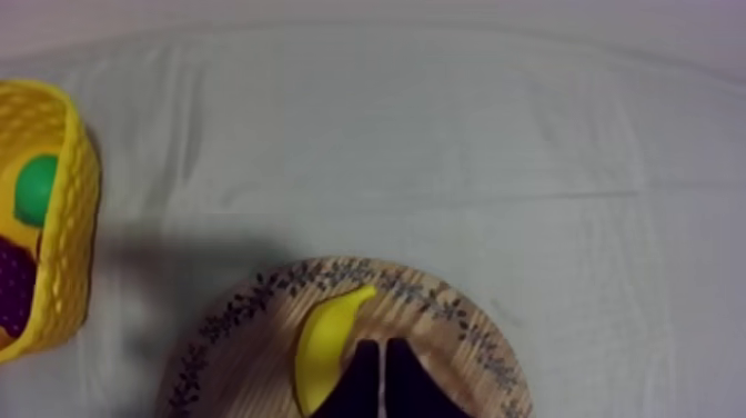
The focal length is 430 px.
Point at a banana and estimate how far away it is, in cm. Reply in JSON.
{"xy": [326, 345], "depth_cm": 35.6}
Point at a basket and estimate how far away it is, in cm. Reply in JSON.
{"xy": [72, 235], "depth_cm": 28.5}
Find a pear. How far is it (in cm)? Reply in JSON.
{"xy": [36, 189], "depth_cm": 30.1}
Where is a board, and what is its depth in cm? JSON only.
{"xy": [239, 361], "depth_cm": 34.9}
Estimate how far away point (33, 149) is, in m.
0.349
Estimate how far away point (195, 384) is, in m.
0.334
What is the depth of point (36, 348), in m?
0.250
